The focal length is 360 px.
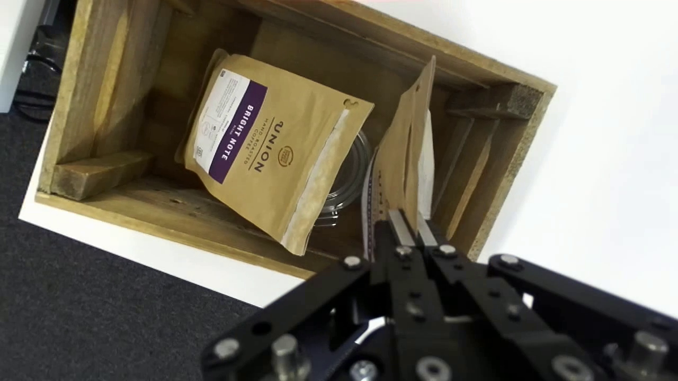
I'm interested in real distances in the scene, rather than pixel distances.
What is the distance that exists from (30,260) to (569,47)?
61.53 inches

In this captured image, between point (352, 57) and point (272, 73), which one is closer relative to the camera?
point (272, 73)

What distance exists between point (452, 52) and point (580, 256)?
37.0cm

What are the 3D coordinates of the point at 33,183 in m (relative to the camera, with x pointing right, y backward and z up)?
(-0.337, -0.408, 0.007)

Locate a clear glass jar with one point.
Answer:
(347, 171)

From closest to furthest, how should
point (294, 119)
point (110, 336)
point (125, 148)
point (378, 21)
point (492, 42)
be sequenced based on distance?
1. point (378, 21)
2. point (294, 119)
3. point (125, 148)
4. point (492, 42)
5. point (110, 336)

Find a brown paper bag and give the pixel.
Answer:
[405,143]

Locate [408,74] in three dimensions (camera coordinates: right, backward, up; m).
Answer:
(0.083, -0.405, 0.129)

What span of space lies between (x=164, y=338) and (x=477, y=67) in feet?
4.592

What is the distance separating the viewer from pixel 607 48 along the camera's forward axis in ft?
1.418

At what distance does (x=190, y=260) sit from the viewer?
1.430 feet

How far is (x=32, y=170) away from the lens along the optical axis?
45.59 inches

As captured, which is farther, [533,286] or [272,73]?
[272,73]

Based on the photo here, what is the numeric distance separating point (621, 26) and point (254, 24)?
42.6 cm

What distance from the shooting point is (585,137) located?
1.481 ft

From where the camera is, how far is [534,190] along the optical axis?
0.459 m

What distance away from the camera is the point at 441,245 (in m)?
0.135

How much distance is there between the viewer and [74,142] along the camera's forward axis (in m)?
0.285

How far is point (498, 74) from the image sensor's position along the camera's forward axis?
0.284 meters
